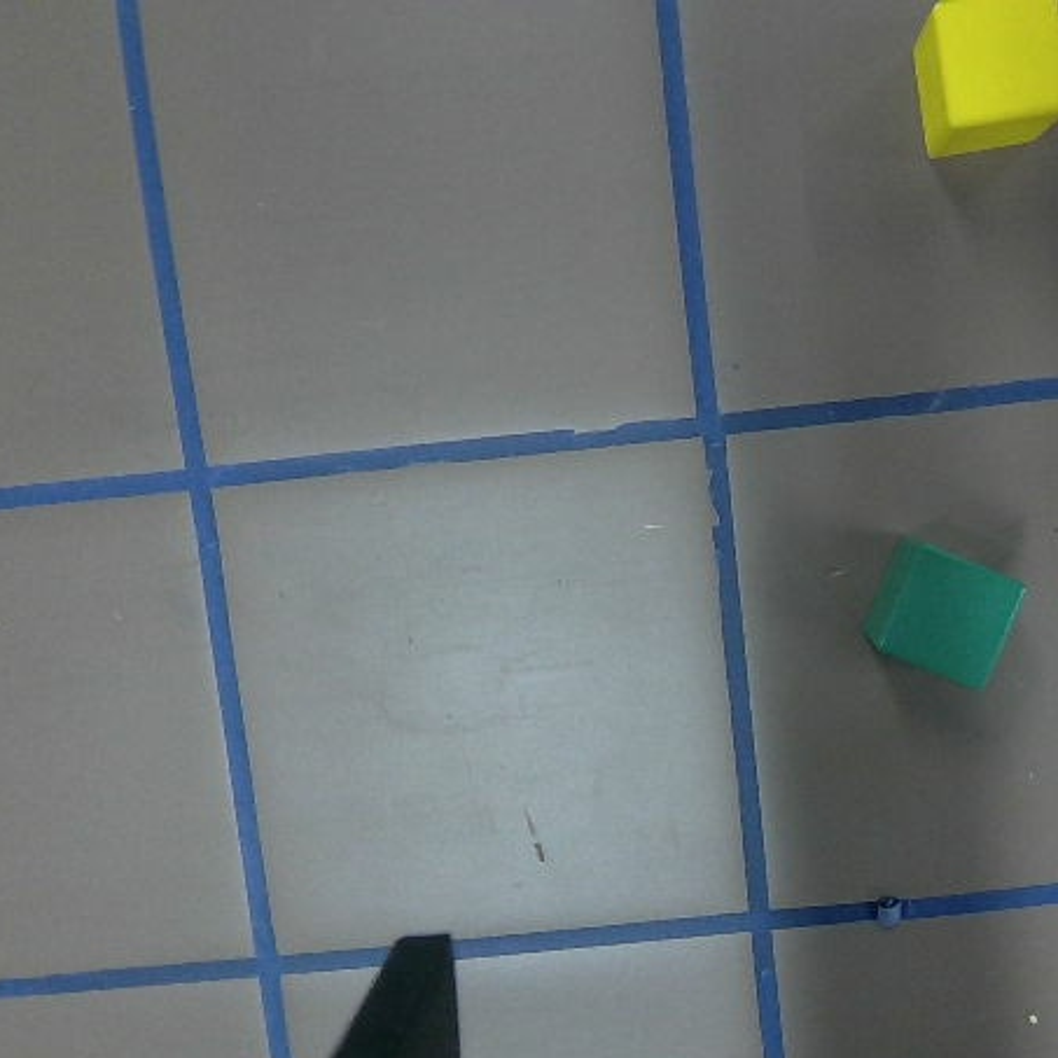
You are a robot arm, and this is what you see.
Tell me if the green block at 944,613 would slide into a 2.6 cm opening without touching the sides. True or false? Answer: False
how far is it the yellow block at 991,57 to the green block at 944,613 Answer: 22.3 cm
What's the depth of the green block at 944,613 in this frame? Answer: 45.2 cm
Give me the range from the camera to the yellow block at 991,57. Answer: 43.0 cm
